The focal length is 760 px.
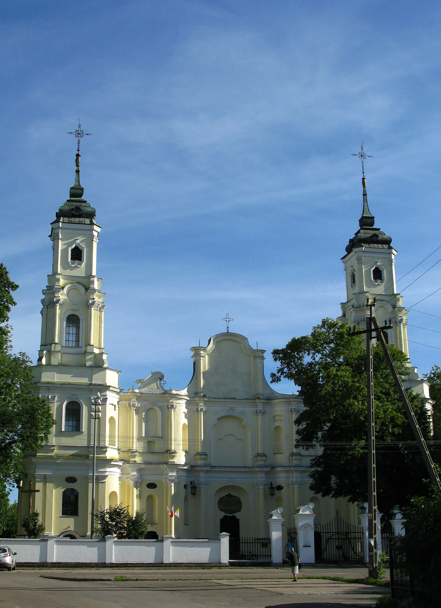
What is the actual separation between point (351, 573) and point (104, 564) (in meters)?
10.1

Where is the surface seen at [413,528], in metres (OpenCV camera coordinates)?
(4.08, 4.72, 15.91)

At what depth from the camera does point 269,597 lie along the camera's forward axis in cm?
2025

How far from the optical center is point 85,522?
45.8 m

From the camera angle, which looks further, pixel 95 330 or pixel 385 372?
pixel 95 330

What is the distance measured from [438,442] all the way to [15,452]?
22834mm

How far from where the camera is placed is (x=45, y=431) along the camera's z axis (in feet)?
140

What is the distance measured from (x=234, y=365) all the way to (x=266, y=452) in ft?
21.5

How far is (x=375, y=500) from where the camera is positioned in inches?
1113

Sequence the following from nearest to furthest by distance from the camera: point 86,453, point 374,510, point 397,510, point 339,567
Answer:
1. point 397,510
2. point 374,510
3. point 339,567
4. point 86,453

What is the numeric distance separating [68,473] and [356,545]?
1809cm

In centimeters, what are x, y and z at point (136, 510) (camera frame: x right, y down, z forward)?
(-550, 1355, 4956)

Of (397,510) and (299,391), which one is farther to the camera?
(299,391)

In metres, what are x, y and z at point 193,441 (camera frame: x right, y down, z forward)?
(-1.85, 9.58, 52.59)

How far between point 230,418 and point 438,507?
38.8 metres

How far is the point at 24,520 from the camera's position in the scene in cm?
4516

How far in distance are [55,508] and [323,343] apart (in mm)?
19501

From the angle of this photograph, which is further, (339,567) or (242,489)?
(242,489)

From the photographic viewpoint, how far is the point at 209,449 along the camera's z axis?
52.9 meters

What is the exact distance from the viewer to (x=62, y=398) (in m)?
48.0

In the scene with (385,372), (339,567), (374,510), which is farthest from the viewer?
(385,372)

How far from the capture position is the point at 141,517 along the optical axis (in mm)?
41406

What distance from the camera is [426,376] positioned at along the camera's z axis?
197ft
